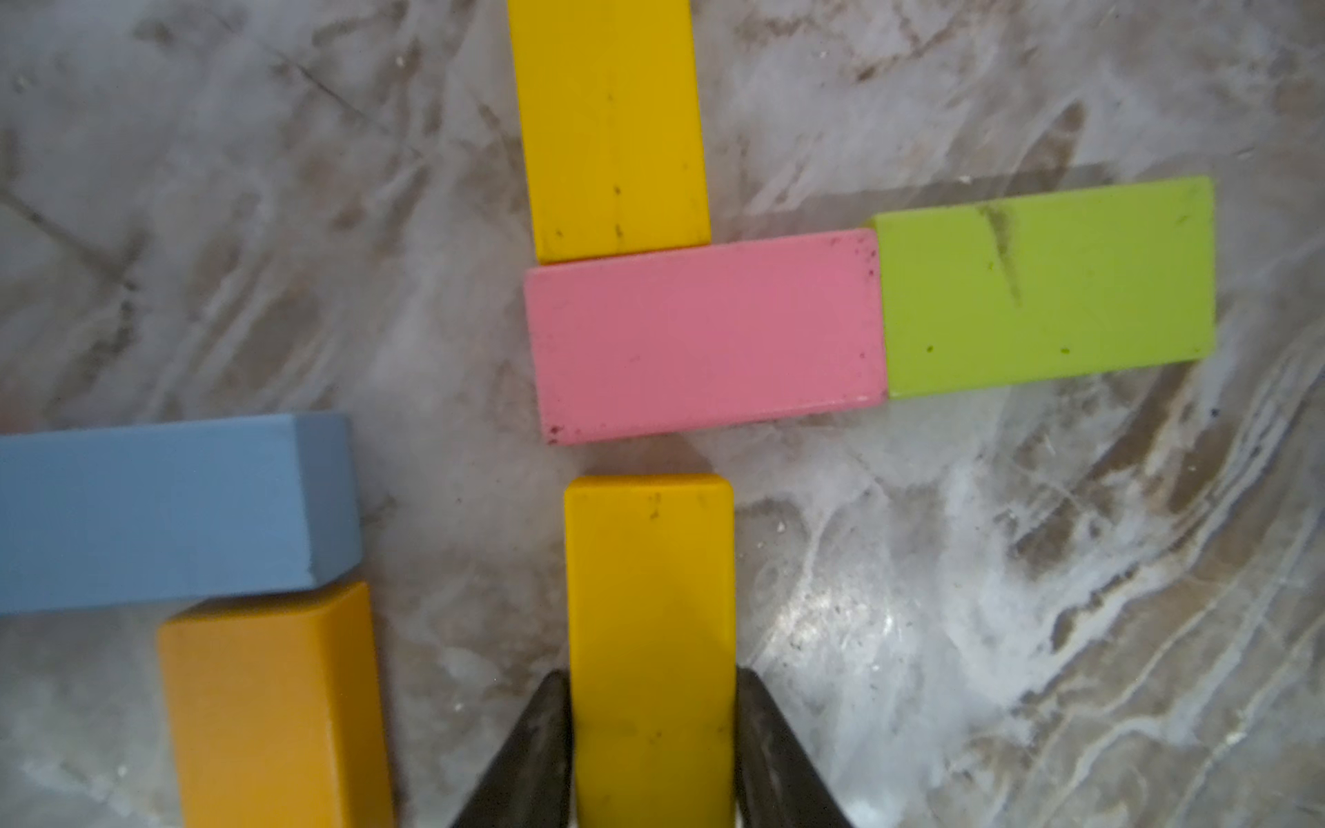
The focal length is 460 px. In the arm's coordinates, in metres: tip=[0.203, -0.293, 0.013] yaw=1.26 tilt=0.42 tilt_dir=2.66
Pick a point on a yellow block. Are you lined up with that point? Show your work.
Yellow block: pixel (650, 574)
Spot straight below the gripper: (654, 693)
Offset right in the image ≈ -0.002 m
Offset up in the image ≈ 0.028 m
Image right, in the arm's axes = (cos(yaw), sin(yaw)) = (cos(1.26), sin(1.26)) = (0.306, 0.952)
Image up, in the arm's axes = (-sin(yaw), cos(yaw)) = (-0.952, 0.306)
Move = offset right · image right + offset up · image up = -0.002 · (0.306, 0.952) + 0.028 · (-0.952, 0.306) = (-0.027, 0.007) m
Goal = tip + move = (0.203, -0.293) + (-0.027, 0.007) = (0.176, -0.286) m
Length of the move = √((-0.027)² + 0.007²) = 0.028 m
Lined up (within 0.02 m)? 0.028 ≥ 0.02, so no
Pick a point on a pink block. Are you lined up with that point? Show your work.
Pink block: pixel (705, 336)
Spot straight below the gripper: (654, 693)
Offset right in the image ≈ 0.007 m
Offset up in the image ≈ 0.065 m
Image right, in the arm's axes = (cos(yaw), sin(yaw)) = (cos(1.26), sin(1.26)) = (0.306, 0.952)
Image up, in the arm's axes = (-sin(yaw), cos(yaw)) = (-0.952, 0.306)
Move = offset right · image right + offset up · image up = 0.007 · (0.306, 0.952) + 0.065 · (-0.952, 0.306) = (-0.060, 0.027) m
Goal = tip + move = (0.203, -0.293) + (-0.060, 0.027) = (0.143, -0.266) m
Length of the move = √((-0.060)² + 0.027²) = 0.066 m
Lined up (within 0.02 m)? 0.066 ≥ 0.02, so no
